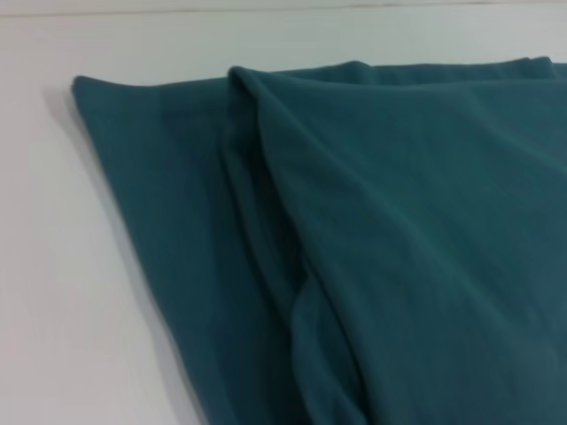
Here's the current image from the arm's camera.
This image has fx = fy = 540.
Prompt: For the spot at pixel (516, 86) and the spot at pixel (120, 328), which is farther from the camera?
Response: the spot at pixel (516, 86)

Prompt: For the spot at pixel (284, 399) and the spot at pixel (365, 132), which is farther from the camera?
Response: the spot at pixel (365, 132)

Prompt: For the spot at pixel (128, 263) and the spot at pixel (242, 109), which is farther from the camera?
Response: the spot at pixel (242, 109)

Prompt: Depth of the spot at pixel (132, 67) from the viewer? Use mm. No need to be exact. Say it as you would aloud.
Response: three hundred eleven millimetres

